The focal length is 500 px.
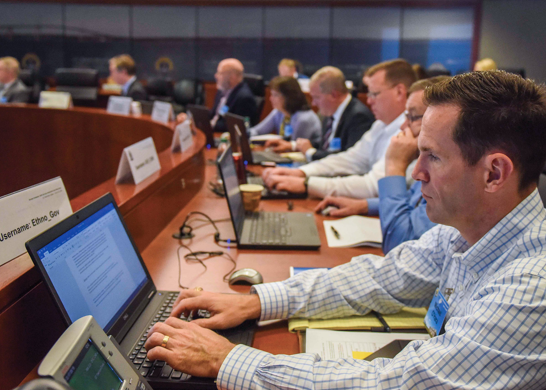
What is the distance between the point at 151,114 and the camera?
156 inches

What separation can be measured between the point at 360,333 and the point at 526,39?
321 inches

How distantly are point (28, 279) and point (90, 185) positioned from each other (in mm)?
3361

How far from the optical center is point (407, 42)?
26.9ft

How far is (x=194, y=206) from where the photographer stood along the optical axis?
6.90ft

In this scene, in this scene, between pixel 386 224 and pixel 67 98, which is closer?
pixel 386 224

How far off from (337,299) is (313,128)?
3.22m

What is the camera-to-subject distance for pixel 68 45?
8431 mm

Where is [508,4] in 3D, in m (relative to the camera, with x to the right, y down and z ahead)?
(3.59, -2.91, 7.81)

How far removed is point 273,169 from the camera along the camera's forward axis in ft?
8.34

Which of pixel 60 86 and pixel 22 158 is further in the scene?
pixel 60 86

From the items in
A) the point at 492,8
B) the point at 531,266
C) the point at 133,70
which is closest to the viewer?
the point at 531,266

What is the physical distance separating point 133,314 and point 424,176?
66 centimetres

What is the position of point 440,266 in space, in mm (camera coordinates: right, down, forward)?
(395, 169, 1202)

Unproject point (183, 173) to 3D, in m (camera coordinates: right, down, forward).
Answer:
(-0.38, -0.09, 2.09)

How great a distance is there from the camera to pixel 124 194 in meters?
1.45

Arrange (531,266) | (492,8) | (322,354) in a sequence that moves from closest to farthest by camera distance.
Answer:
(531,266), (322,354), (492,8)

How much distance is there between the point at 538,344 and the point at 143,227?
1136mm

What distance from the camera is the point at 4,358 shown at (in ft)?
2.53

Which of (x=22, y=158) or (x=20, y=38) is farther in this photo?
(x=20, y=38)

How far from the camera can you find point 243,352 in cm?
89

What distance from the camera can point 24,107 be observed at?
3.98 m

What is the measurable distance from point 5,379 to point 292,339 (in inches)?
22.4
